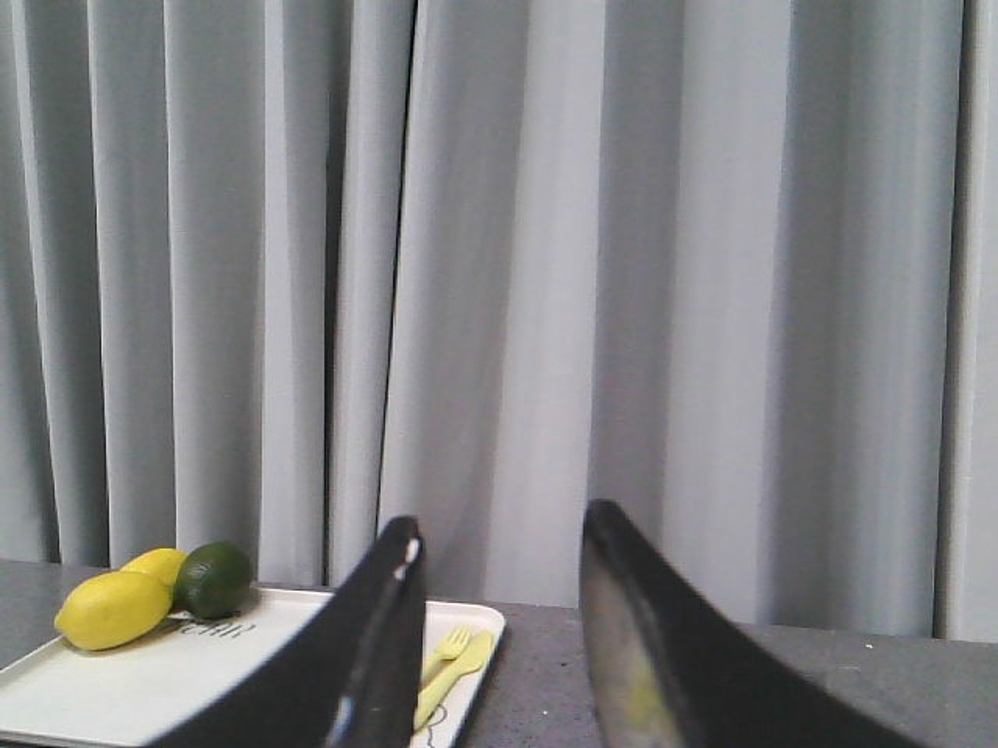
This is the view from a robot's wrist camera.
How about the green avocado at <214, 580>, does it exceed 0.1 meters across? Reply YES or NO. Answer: NO
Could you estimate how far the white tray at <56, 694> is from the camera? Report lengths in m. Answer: about 0.598 meters
